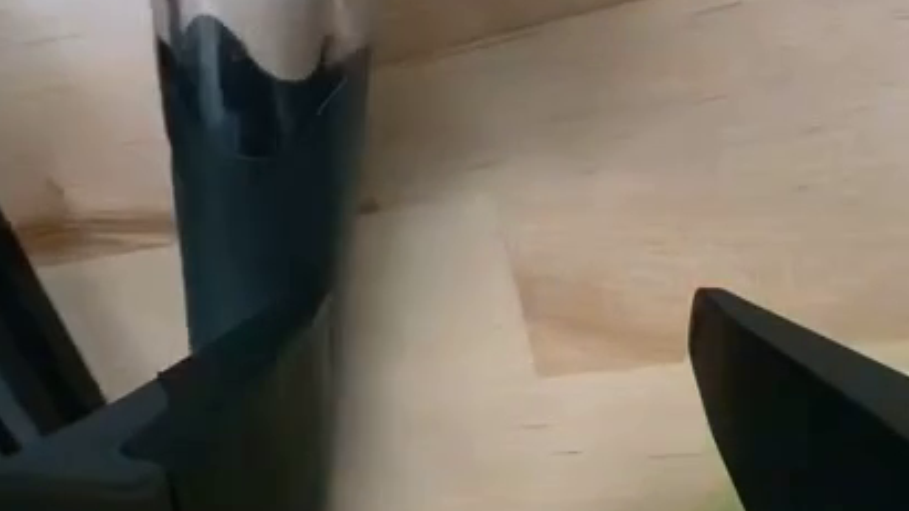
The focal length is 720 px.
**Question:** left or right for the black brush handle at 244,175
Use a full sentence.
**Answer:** The black brush handle at 244,175 is positioned to the gripper's left.

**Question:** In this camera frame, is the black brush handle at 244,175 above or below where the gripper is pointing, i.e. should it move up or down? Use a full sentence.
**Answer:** In this camera frame, the fingers aim at the black brush handle at 244,175 once they move up.

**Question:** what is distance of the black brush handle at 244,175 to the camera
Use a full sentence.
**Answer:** From the viewpoint of this photo, the black brush handle at 244,175 is 106 mm away.

